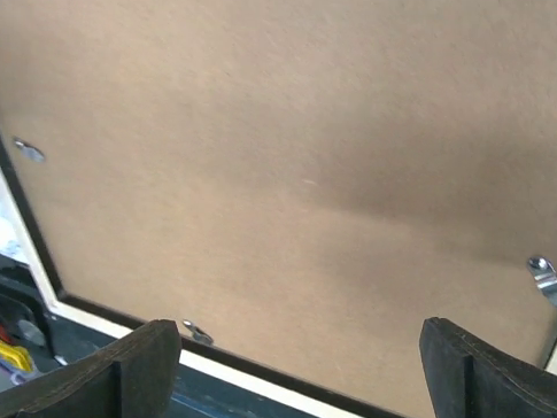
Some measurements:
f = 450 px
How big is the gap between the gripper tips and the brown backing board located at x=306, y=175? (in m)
0.079 metres
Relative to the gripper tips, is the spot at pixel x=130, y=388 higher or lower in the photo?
lower
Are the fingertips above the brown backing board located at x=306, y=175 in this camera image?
no
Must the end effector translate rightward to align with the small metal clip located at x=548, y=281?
yes
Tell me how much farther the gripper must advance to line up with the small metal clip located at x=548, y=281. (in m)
0.028 metres
